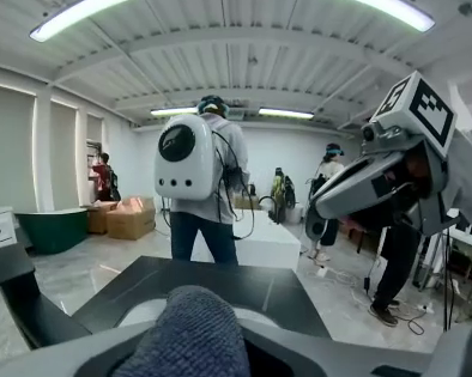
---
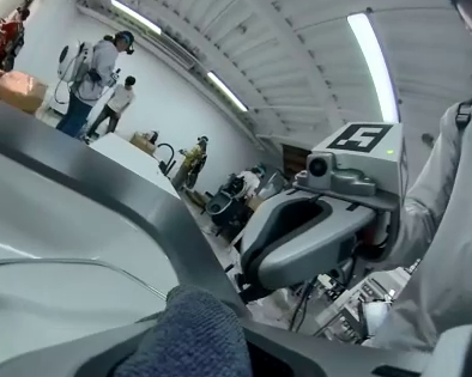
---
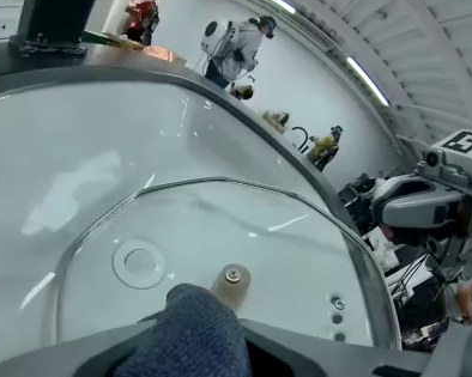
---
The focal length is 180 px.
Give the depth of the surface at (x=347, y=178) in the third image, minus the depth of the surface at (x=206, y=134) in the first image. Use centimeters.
408.7

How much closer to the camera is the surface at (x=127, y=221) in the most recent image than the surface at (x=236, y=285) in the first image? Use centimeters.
21.3

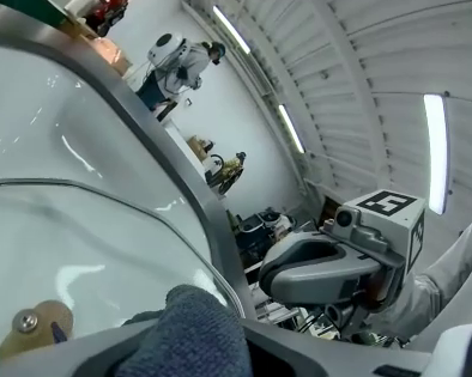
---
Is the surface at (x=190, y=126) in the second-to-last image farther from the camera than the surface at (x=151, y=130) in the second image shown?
no

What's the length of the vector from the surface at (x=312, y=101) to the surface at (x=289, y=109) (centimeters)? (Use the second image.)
71.9

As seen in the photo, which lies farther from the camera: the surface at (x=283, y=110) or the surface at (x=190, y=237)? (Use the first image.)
surface at (x=283, y=110)

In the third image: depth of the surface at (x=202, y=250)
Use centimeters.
22.4

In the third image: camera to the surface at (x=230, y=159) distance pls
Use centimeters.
30.8

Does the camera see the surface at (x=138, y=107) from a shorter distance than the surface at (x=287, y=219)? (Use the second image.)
no

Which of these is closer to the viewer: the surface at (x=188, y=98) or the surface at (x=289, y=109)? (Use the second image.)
surface at (x=289, y=109)

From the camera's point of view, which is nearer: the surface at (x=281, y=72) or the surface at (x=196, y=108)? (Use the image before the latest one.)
surface at (x=196, y=108)

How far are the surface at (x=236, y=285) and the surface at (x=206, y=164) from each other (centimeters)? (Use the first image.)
57.1

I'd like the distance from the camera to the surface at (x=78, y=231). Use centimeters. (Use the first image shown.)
208.2

